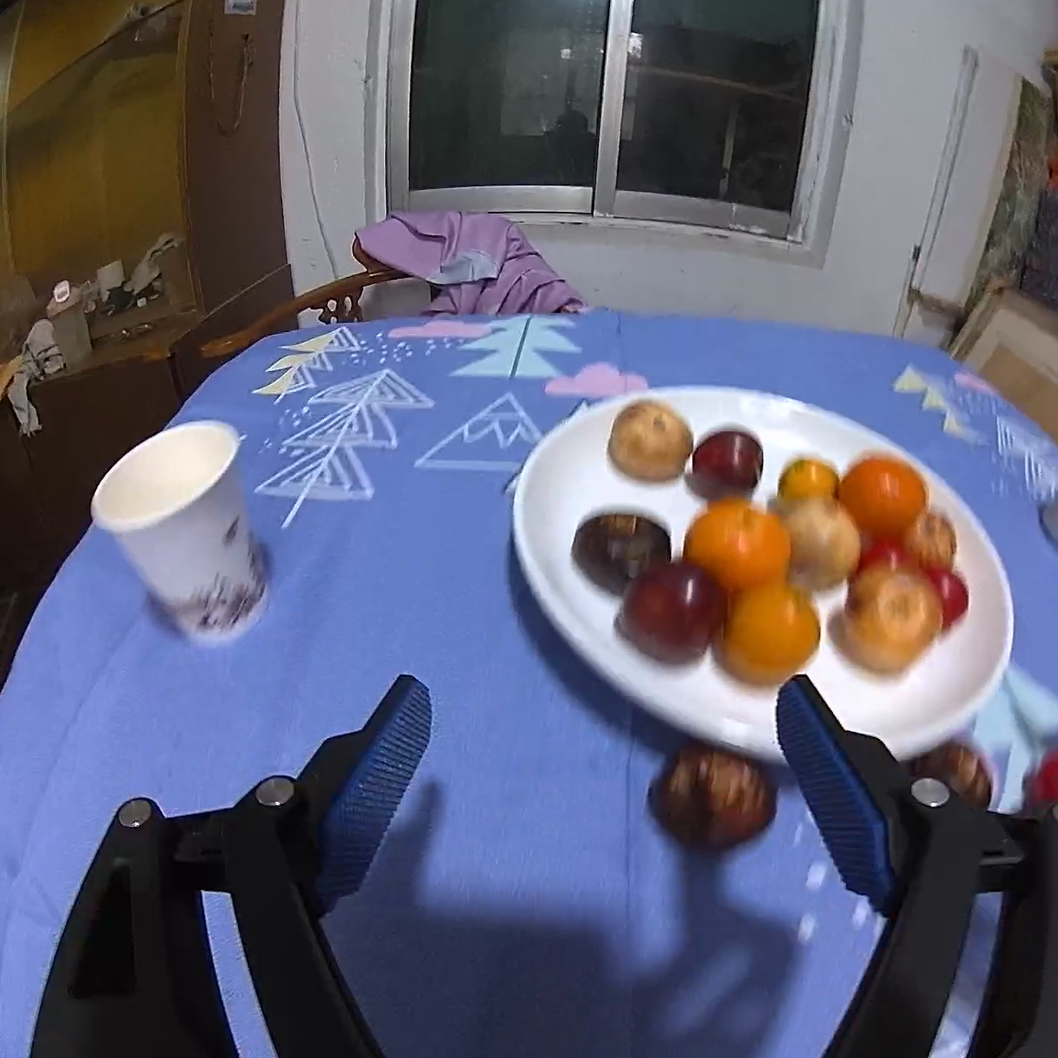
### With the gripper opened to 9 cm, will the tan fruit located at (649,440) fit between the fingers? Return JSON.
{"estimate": true}

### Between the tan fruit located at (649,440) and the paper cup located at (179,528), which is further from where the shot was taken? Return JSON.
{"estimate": "tan fruit"}

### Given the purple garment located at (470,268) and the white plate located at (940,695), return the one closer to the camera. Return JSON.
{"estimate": "white plate"}

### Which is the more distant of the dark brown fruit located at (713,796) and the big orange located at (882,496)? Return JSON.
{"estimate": "big orange"}

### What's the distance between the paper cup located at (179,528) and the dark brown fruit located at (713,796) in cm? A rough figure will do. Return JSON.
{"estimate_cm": 21}

